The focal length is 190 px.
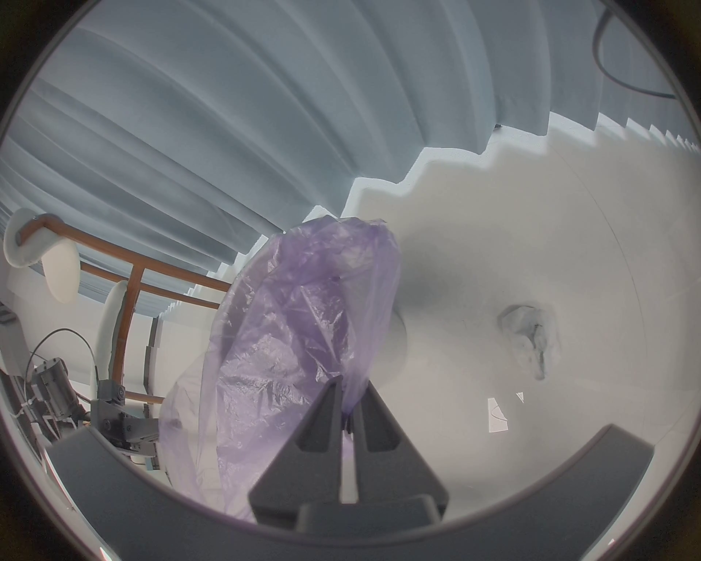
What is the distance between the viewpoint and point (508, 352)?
0.767 ft

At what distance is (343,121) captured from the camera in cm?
32.0

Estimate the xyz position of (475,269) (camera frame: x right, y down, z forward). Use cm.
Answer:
(22.8, -2.2, 30.3)

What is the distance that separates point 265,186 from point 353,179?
247 mm

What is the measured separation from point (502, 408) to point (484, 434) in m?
0.052

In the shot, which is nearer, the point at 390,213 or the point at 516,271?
the point at 516,271

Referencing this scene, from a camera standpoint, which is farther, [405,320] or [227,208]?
[227,208]

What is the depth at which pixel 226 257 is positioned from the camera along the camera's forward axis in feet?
2.360

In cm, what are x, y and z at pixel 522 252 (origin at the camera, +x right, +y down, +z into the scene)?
(30.6, -5.2, 26.0)

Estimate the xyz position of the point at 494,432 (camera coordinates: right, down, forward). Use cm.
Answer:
(23.0, 23.8, 20.0)

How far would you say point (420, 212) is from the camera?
15.56 inches

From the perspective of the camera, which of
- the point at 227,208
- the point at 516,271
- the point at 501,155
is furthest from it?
the point at 227,208

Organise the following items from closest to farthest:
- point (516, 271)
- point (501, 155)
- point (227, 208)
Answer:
point (516, 271), point (501, 155), point (227, 208)

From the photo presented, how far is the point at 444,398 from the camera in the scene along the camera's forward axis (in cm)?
26.6

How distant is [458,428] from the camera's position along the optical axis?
0.770ft

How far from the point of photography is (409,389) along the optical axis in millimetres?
302

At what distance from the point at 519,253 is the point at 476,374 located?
222mm

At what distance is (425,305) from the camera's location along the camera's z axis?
1.111ft

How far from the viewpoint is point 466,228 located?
33.0cm

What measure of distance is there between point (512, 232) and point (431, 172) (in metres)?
0.243

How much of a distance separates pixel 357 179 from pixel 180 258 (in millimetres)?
852

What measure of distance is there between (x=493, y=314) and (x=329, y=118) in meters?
0.502
